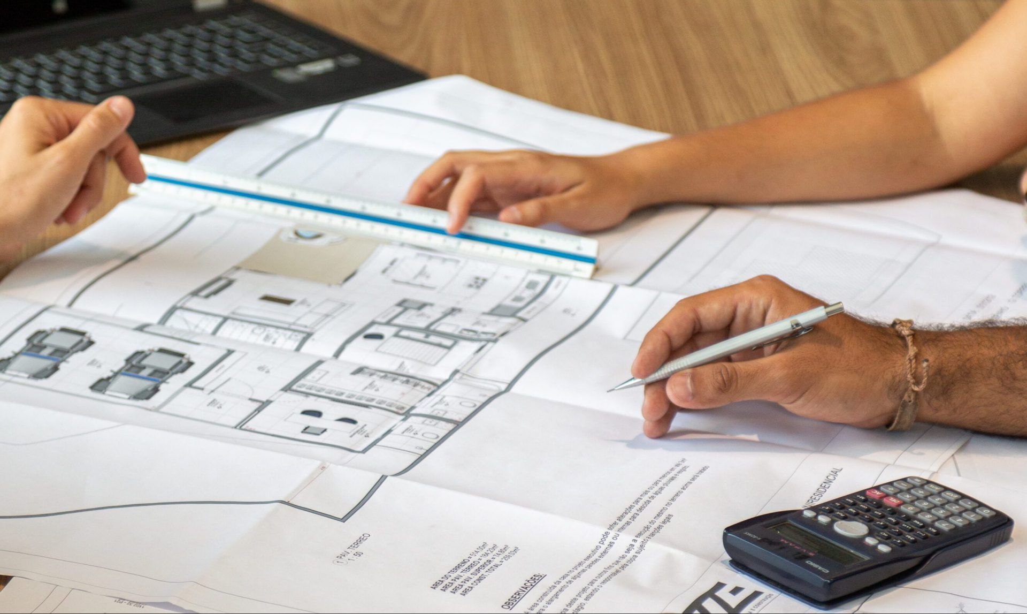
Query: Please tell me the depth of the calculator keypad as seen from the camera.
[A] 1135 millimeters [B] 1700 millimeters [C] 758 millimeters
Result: [C] 758 millimeters
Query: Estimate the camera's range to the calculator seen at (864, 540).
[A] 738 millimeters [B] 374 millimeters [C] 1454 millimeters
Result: [A] 738 millimeters
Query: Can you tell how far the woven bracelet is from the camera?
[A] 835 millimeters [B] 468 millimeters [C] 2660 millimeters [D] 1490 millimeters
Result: [A] 835 millimeters
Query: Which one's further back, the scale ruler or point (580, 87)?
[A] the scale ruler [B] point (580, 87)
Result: [B] point (580, 87)
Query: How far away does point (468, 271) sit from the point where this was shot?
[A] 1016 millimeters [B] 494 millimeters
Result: [A] 1016 millimeters
